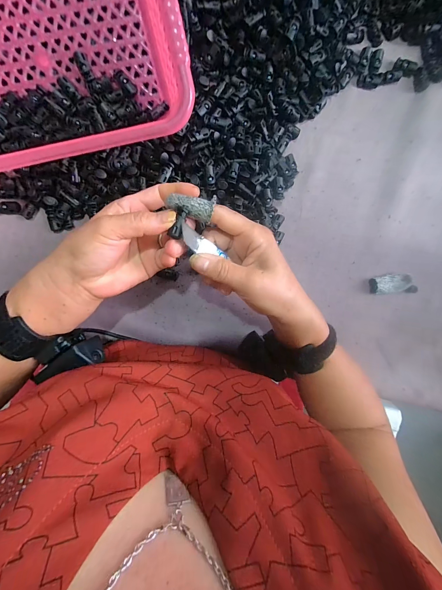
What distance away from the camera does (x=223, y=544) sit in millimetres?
168

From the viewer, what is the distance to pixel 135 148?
1.011 feet

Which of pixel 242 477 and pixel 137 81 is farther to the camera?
pixel 137 81

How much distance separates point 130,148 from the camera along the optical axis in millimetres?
311

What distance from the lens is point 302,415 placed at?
9.15 inches

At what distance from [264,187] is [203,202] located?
134 mm

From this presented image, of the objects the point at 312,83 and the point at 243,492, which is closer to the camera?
the point at 243,492

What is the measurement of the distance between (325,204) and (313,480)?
311 millimetres

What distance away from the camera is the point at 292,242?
0.36 meters

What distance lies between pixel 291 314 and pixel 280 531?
0.15m

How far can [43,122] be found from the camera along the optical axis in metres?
0.30

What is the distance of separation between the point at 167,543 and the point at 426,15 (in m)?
0.59

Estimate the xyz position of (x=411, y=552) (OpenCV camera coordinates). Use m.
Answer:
(0.118, 0.157, 0.169)

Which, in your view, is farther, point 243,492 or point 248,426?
point 248,426

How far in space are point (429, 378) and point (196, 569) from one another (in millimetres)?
388

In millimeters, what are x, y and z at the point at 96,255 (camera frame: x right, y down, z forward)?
(-100, -34, 214)

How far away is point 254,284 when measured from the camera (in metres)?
0.23

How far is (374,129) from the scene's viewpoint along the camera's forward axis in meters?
0.34

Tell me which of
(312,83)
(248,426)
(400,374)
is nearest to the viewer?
(248,426)

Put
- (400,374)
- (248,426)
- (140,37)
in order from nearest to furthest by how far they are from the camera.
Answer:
(248,426) → (140,37) → (400,374)

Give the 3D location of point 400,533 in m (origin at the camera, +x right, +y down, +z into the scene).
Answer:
(0.117, 0.153, 0.177)

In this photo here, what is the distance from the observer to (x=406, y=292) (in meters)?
0.37

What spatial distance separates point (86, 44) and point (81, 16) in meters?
0.03
